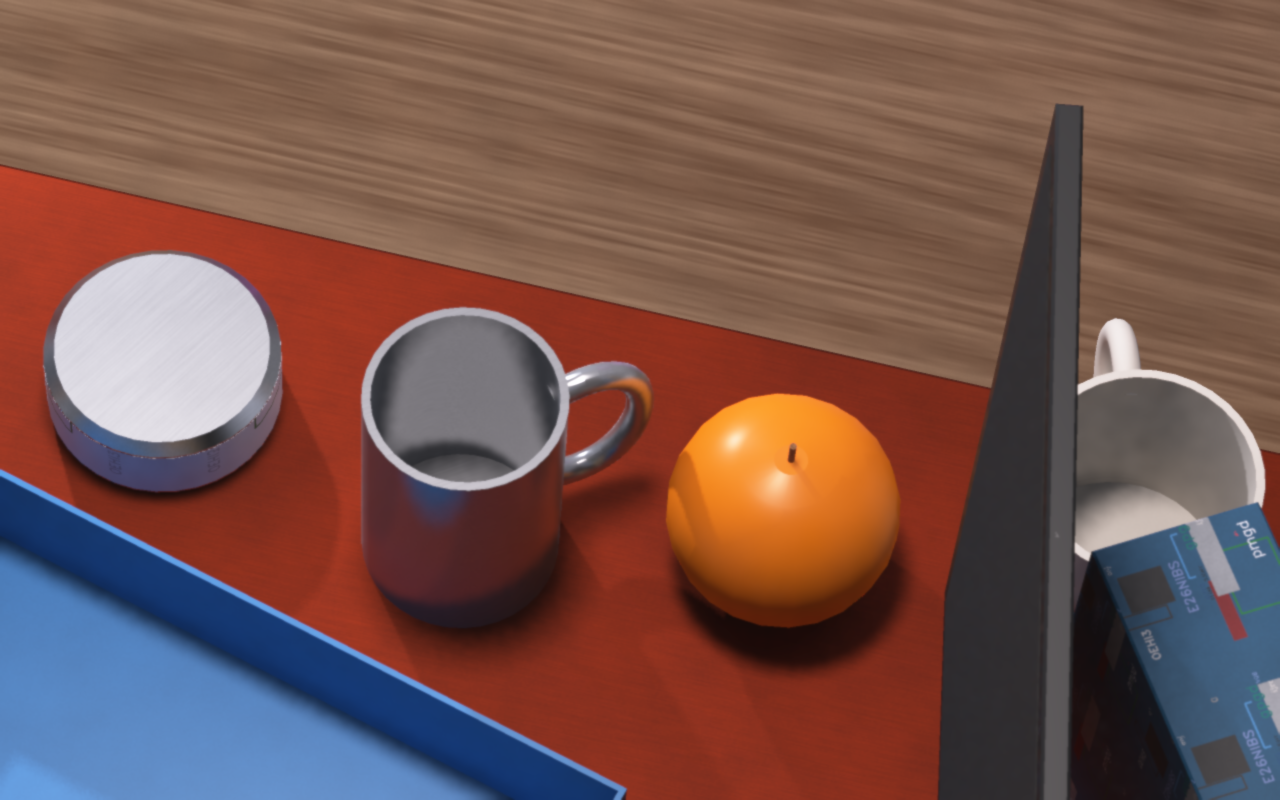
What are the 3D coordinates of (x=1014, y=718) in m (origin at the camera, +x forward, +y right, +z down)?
(1.412, 0.105, 0.089)

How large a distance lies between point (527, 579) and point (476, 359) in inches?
3.23

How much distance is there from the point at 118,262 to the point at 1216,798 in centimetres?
48.5

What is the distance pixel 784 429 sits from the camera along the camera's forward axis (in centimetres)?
176.0

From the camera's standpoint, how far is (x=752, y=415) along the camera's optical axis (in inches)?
69.56

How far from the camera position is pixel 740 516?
1.749 m

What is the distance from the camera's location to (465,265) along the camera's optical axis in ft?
8.912

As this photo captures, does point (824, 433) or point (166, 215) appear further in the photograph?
point (166, 215)

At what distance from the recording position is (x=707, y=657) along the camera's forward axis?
5.903ft

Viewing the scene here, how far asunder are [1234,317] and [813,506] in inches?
39.92

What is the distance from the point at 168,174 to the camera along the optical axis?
107.66 inches

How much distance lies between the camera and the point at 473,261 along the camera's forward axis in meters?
2.718

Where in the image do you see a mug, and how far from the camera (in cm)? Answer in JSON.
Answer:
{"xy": [475, 429], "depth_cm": 181.1}

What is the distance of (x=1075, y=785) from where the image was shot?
1.691 meters

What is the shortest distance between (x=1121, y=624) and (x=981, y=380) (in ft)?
3.661

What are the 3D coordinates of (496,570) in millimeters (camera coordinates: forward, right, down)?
(1765, -50, 60)

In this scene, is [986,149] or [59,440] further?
[986,149]
